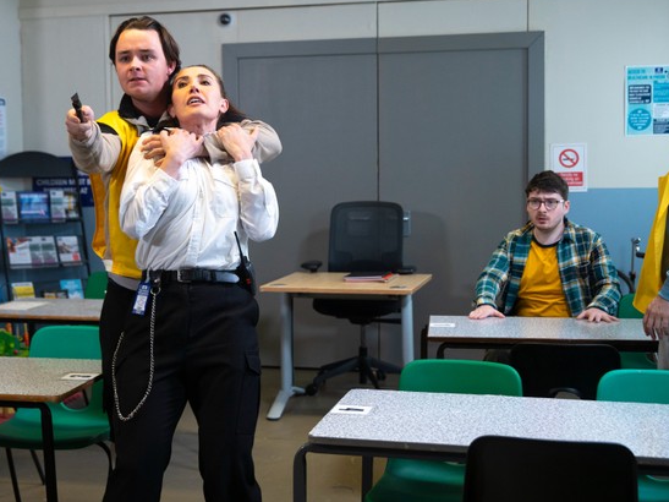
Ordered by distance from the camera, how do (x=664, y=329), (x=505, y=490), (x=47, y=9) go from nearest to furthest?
(x=505, y=490) → (x=664, y=329) → (x=47, y=9)

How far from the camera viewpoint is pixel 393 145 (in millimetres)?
5632

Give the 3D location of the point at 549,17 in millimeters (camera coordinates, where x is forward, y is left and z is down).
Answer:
(5337, -1390, -1505)

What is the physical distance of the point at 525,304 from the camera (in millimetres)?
3834

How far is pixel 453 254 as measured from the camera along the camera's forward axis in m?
5.59

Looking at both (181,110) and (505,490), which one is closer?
(505,490)

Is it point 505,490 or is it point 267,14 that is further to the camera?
point 267,14

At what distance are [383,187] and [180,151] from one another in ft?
12.3

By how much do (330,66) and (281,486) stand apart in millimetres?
3129

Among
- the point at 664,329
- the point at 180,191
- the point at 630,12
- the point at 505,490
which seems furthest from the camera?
the point at 630,12

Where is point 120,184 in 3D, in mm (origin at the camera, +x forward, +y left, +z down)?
(2188, 558, -174)

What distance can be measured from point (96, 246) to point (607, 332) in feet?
6.39

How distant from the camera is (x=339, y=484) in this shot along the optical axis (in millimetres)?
3492

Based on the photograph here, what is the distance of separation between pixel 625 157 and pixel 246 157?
3846 millimetres

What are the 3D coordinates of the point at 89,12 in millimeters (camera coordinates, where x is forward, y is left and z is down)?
(6061, 1763, -1716)

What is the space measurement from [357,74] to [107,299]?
3.75 meters

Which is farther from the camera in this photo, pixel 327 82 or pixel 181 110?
pixel 327 82

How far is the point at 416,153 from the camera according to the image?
5.60 meters

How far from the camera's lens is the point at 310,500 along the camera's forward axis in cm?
332

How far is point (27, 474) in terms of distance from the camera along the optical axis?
369 cm

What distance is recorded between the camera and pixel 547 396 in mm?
2834

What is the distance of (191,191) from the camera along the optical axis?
2.07 meters

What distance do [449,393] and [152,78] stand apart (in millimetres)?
1172
